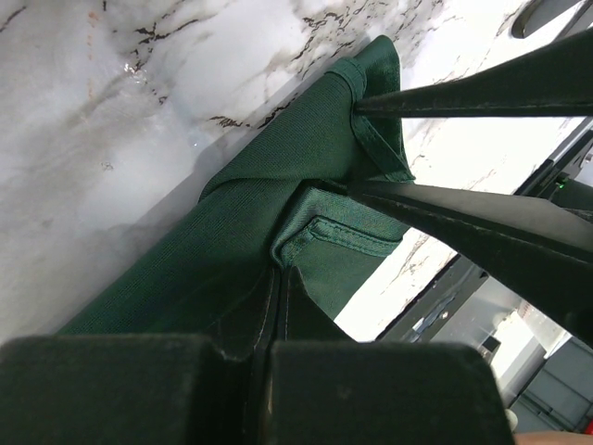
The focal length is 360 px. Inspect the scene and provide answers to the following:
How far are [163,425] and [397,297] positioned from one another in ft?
0.888

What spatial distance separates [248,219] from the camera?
0.399 ft

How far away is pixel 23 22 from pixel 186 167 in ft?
0.154

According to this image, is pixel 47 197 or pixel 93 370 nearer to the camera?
pixel 93 370

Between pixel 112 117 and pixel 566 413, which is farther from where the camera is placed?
pixel 566 413

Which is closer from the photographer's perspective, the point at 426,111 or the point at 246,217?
the point at 426,111

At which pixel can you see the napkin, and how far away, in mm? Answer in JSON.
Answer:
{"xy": [232, 241], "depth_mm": 123}

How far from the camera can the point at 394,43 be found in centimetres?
13.4

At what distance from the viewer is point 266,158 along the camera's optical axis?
11.4 centimetres

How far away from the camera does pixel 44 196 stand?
84mm

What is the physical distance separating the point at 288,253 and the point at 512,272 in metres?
0.080

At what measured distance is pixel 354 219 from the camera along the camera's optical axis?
14.6 centimetres

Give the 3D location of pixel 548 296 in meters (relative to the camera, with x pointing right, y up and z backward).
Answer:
(0.053, -0.015, -0.076)

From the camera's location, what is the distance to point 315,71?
0.117 meters

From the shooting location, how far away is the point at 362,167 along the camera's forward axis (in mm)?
140

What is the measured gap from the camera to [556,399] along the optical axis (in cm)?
193.1

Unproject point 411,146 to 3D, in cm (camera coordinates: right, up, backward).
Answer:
(5.6, 4.0, -18.0)

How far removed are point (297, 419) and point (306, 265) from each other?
123 millimetres
